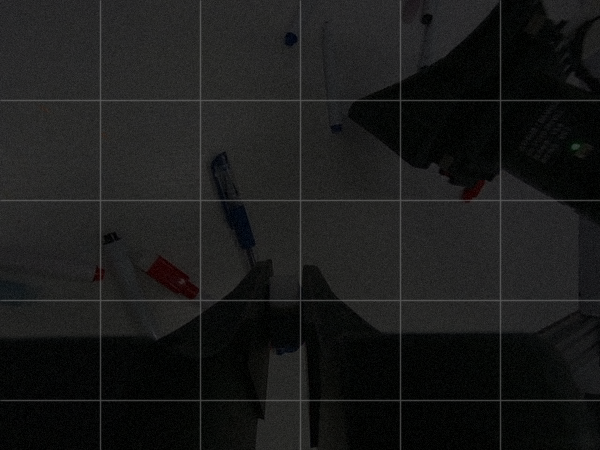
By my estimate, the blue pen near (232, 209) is 24.1 cm from the camera.
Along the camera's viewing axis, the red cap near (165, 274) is 21.3 cm out.
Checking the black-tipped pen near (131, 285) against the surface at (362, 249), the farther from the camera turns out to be the surface at (362, 249).
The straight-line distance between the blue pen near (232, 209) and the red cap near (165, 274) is 5.9 cm.
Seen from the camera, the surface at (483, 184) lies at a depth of 40.2 cm.
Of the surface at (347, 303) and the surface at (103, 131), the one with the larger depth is the surface at (347, 303).
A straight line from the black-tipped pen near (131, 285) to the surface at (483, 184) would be 36.4 cm long.
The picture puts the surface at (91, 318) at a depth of 20.1 cm.
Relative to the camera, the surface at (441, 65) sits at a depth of 22.0 cm.
